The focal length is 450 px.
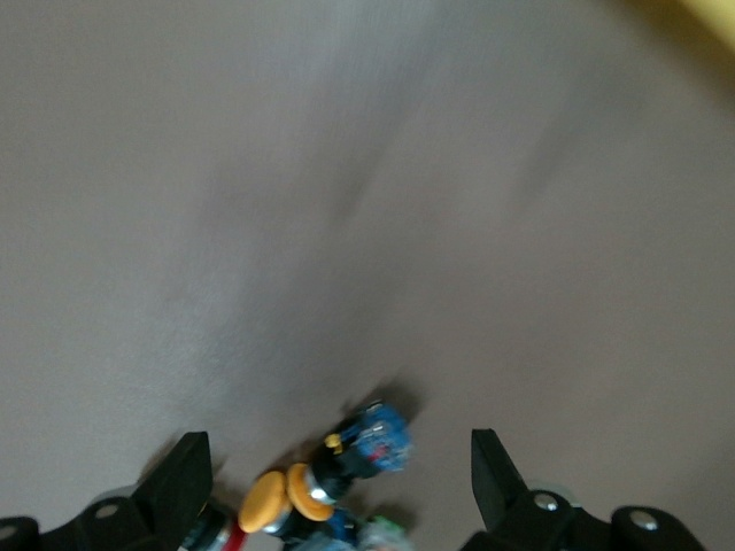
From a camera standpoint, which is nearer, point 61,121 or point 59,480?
point 61,121

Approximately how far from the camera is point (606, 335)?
277 mm

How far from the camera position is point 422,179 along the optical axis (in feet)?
0.778

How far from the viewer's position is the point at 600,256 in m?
0.258

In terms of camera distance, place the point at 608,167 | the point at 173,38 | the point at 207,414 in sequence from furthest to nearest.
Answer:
the point at 207,414 → the point at 608,167 → the point at 173,38

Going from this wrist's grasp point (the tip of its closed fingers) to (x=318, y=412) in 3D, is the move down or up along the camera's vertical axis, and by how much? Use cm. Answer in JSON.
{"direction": "down", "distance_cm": 2.8}

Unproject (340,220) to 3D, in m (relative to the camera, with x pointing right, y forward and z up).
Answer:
(-0.016, 0.243, 0.031)

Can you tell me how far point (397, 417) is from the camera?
27.5cm

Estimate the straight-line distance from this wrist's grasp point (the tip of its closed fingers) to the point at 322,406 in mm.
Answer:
126

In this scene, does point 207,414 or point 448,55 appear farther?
point 207,414

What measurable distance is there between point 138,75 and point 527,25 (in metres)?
0.190

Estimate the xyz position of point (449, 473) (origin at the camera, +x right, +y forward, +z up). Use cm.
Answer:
(5.6, 31.0, -13.7)

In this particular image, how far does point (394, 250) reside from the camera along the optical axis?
0.251 meters

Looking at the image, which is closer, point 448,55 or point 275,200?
point 448,55

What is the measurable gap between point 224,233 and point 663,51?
0.244 metres

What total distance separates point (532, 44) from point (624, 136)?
0.070 m

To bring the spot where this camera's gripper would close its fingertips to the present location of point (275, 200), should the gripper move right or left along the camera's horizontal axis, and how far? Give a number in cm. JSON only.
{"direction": "left", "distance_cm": 4.0}

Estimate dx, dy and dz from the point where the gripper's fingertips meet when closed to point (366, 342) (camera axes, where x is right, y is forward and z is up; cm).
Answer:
(0.9, 10.6, 2.0)

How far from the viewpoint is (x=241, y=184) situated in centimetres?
23.4

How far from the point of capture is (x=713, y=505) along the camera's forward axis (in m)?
0.332

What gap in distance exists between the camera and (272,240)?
245mm

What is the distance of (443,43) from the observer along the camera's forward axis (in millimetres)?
215

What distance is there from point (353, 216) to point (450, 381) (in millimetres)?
124

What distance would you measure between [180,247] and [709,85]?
0.291 meters

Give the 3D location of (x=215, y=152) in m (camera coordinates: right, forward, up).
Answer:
(-0.079, 0.227, 0.064)

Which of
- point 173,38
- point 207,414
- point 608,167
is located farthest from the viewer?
point 207,414

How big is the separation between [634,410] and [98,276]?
0.347 metres
